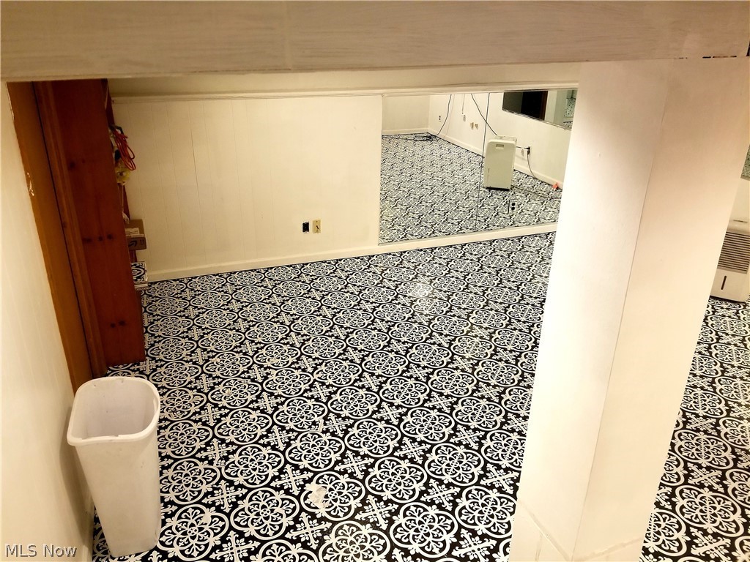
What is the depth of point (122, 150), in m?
3.620
